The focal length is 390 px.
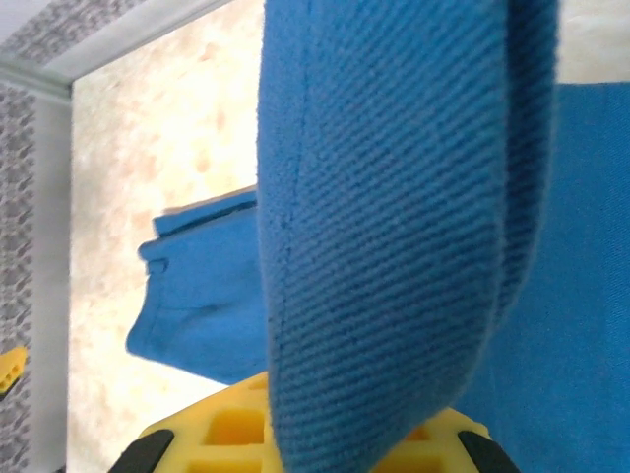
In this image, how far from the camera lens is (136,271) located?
0.582 metres

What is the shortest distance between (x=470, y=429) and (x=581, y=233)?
25.8cm

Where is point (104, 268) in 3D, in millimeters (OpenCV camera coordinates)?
(-344, 45, 630)

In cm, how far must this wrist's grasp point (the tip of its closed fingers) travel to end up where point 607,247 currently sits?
25.8

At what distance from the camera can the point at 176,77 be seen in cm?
54.4

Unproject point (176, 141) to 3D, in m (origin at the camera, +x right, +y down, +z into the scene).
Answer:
(-0.194, -0.139, 0.540)

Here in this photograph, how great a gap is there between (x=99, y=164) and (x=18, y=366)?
1.078ft

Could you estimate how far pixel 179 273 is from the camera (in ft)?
1.652

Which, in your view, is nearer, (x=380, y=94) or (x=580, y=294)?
(x=380, y=94)

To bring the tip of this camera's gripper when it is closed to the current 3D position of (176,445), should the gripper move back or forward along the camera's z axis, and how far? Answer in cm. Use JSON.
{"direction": "back", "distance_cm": 3.4}

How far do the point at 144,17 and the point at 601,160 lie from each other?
0.600 meters

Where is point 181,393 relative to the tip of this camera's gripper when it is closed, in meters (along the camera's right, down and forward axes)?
(-0.180, 0.170, 0.424)

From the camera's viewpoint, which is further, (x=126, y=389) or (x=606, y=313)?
(x=126, y=389)

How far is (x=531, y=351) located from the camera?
0.278 metres

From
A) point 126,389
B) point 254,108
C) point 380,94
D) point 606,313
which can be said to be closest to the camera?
point 380,94

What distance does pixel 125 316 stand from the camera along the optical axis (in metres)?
0.593

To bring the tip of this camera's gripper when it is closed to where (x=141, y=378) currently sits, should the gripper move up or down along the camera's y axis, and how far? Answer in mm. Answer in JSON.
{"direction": "down", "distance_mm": 168}

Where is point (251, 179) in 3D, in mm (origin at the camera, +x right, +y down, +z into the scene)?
(-76, -73, 463)

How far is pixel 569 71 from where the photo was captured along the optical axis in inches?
11.44

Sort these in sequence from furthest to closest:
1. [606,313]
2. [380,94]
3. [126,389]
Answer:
[126,389]
[606,313]
[380,94]

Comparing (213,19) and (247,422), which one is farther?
(213,19)

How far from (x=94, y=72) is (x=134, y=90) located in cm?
13.2

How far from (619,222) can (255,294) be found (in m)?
0.332

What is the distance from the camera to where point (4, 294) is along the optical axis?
2.176 ft

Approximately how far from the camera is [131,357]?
0.583 metres

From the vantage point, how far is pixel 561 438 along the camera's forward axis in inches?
10.60

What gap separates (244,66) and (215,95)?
0.186ft
